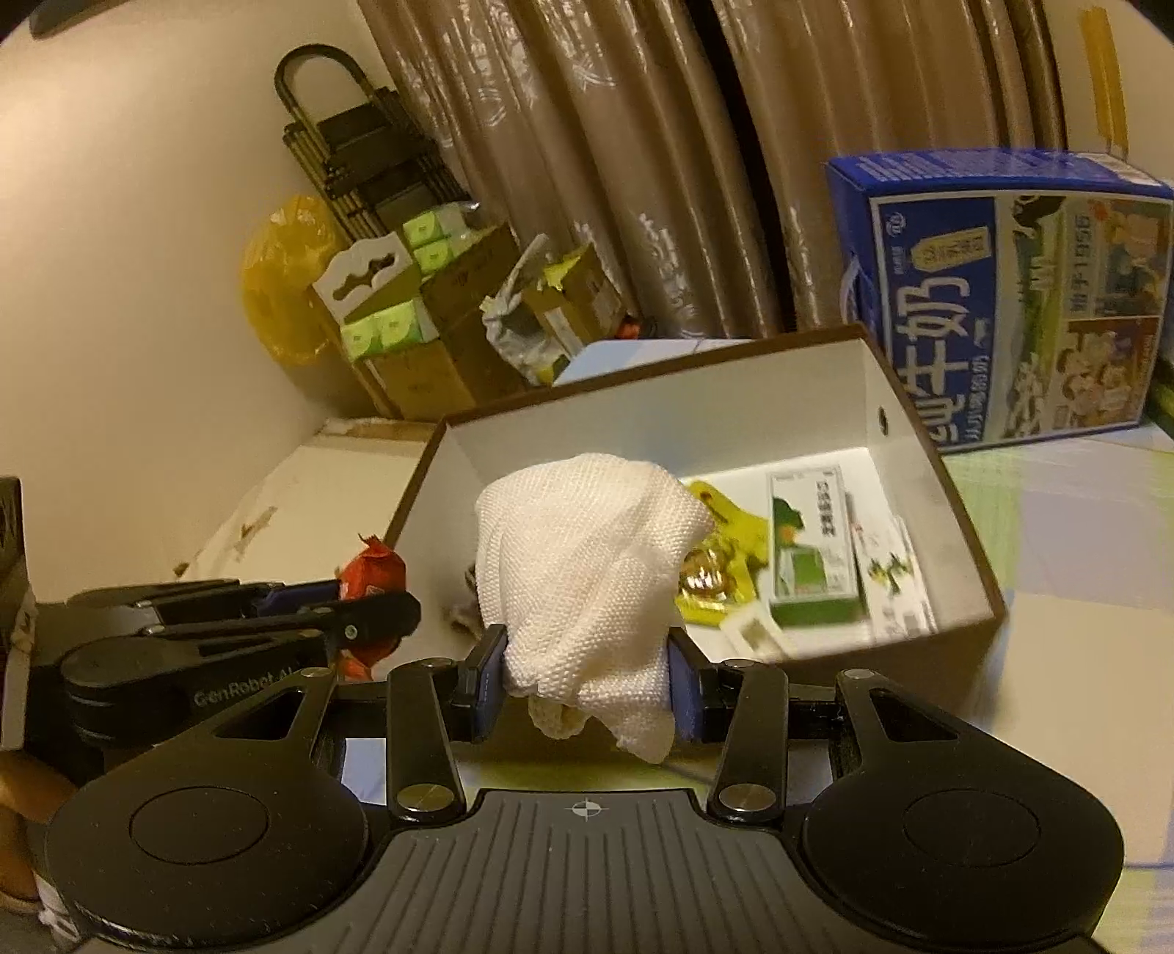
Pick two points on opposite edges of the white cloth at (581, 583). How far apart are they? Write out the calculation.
Real span ≈ 7.7 cm
Edge pixels: (554, 737), (605, 455)
Span in pixels = √((605 - 554)² + (737 - 455)²) = 287 px
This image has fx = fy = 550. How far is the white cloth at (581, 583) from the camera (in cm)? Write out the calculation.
Depth = focal length × real span / span in pixels = 550 × 7.7 / 287 = 14.8 cm
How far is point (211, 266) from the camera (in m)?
1.219
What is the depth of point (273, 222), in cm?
125.2
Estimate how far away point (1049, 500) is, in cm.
30.9
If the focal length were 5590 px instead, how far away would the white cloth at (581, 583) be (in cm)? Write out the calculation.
Depth = focal length × real span / span in pixels = 5590 × 7.7 / 287 = 150.0 cm
